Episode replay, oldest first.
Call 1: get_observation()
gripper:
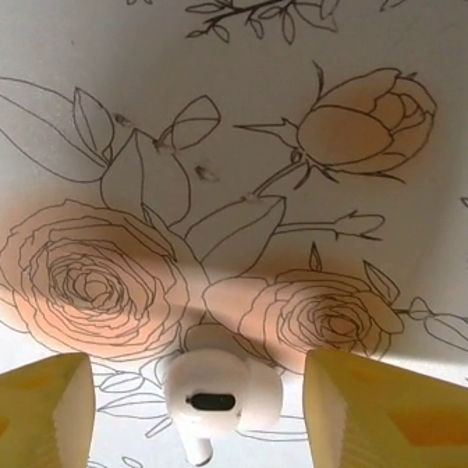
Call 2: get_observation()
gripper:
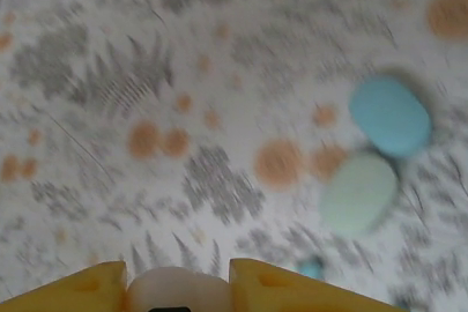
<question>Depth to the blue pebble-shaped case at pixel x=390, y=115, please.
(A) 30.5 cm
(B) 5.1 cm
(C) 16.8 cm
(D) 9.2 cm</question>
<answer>(A)</answer>
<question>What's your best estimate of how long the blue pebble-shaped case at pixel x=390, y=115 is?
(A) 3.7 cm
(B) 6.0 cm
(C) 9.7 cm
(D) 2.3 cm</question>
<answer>(B)</answer>
